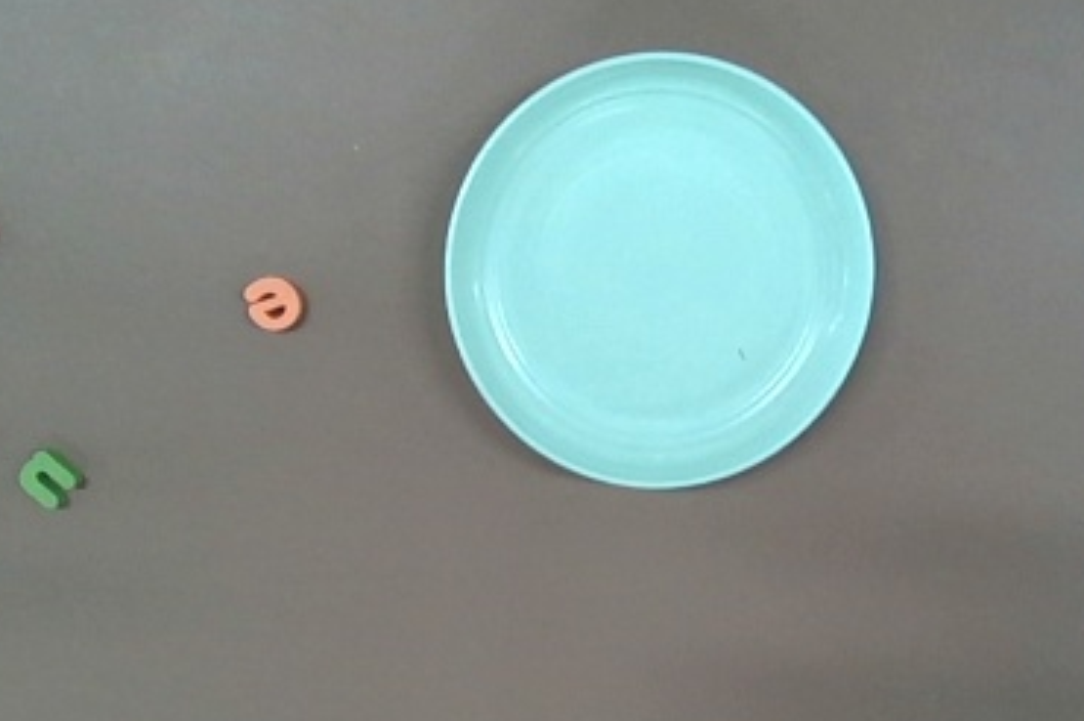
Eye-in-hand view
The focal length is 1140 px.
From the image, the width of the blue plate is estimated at 0.197 m.
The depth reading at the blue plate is 0.537 m.
